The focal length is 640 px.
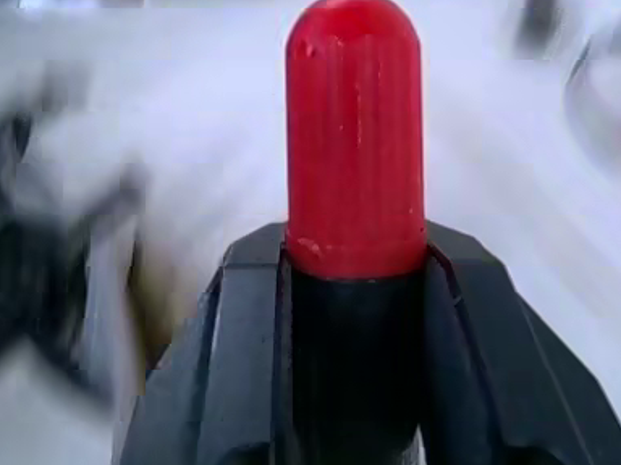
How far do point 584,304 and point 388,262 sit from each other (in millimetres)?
323

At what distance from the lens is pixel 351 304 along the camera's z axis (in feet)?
0.26

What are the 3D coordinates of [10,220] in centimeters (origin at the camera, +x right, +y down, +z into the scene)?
(-13.0, -0.5, 27.6)

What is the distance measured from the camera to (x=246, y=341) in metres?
0.07

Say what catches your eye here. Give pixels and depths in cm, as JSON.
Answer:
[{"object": "red cap", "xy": [353, 125], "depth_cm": 7.6}]

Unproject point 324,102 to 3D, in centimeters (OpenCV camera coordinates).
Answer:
(0.2, -1.6, 7.6)

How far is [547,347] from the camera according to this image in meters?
0.07

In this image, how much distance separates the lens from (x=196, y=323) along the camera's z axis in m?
0.07

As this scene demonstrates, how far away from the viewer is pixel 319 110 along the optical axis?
7.7 cm

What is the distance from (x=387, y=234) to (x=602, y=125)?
1.576ft

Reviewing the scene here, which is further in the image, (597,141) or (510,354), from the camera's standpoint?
(597,141)

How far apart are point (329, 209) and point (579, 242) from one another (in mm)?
363

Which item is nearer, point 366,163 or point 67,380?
point 366,163

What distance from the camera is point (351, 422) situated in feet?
0.27

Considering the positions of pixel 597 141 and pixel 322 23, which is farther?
pixel 597 141

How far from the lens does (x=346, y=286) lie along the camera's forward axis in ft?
0.26

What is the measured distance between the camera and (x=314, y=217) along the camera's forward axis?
0.08m
